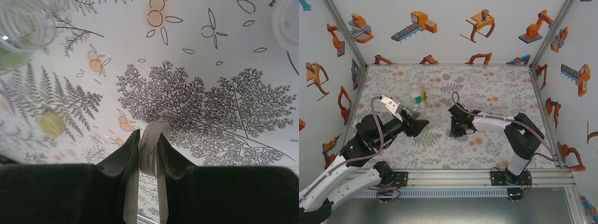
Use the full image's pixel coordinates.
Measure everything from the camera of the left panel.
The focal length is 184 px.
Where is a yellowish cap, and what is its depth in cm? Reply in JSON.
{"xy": [50, 124], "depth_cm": 19.8}
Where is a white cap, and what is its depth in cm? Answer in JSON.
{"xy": [150, 150], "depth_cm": 12.3}
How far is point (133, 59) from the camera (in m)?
0.129
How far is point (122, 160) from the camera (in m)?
0.086
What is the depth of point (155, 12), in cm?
10.6
